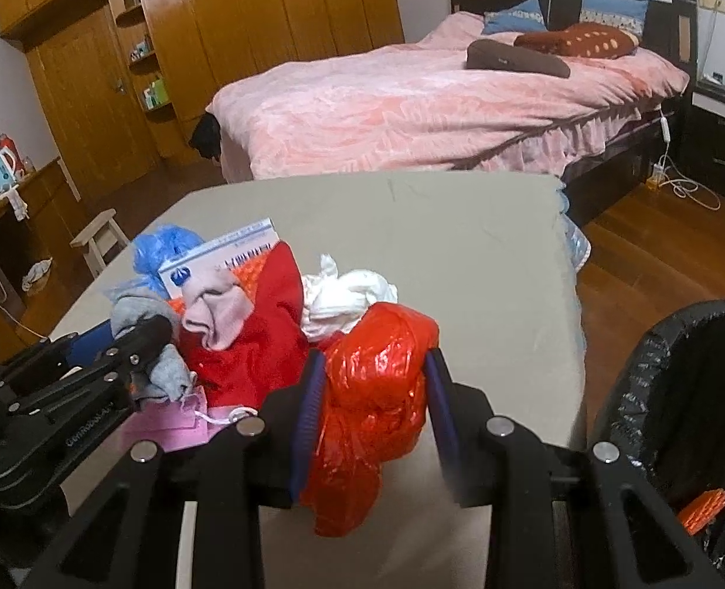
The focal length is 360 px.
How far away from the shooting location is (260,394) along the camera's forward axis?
20.0 centimetres

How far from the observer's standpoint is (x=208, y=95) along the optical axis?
2.466 metres

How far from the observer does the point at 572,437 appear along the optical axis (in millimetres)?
158

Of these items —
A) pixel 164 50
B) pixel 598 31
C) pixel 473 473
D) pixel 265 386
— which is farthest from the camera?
pixel 164 50

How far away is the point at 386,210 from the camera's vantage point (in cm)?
36.6

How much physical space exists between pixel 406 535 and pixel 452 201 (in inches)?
12.10

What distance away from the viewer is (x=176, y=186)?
239.8 cm

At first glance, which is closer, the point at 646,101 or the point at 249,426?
the point at 249,426

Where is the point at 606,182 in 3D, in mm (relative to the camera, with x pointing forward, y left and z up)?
(963, -822, 366)

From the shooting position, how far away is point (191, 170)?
258.5 centimetres

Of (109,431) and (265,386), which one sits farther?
(265,386)

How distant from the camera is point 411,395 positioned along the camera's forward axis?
0.111 m

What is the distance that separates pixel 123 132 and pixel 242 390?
366.9cm

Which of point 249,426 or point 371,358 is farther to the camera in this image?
point 371,358

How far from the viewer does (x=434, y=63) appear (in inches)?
42.18

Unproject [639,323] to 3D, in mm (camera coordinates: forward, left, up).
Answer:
(713, -698, -85)

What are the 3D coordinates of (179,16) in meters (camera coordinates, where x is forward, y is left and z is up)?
(1.944, 1.504, 2.185)

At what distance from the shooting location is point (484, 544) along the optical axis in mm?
129

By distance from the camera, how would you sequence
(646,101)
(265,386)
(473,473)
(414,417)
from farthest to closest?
(646,101) → (265,386) → (414,417) → (473,473)

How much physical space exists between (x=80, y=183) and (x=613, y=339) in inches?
162.66

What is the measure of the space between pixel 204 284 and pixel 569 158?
3.229 ft

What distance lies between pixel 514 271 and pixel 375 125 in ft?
1.619

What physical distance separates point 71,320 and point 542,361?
1.685 ft
